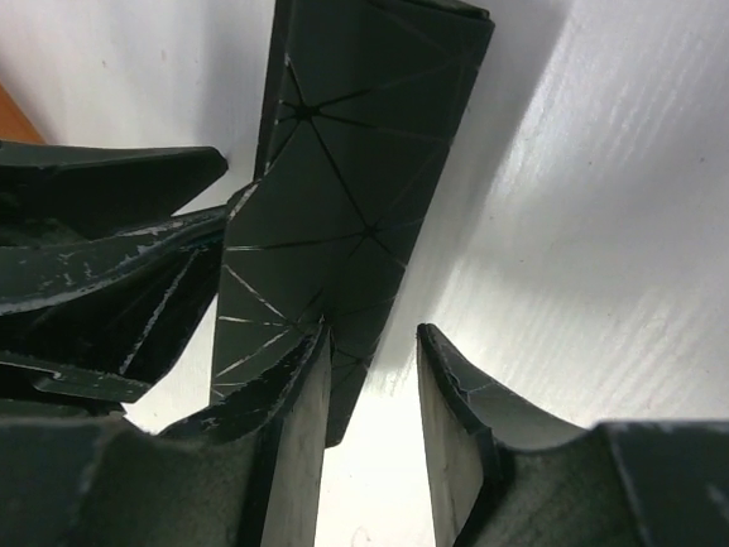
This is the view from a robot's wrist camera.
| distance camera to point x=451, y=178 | 15.5 cm |
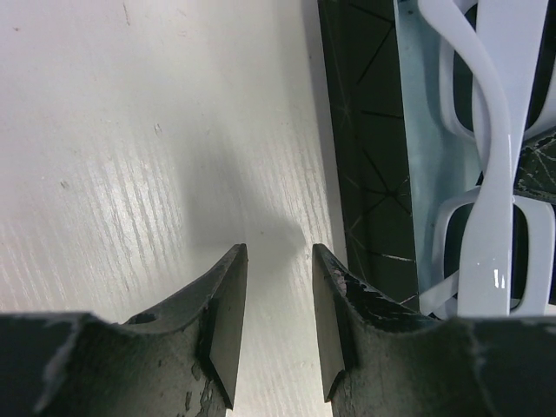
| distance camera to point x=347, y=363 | 7.0 cm |
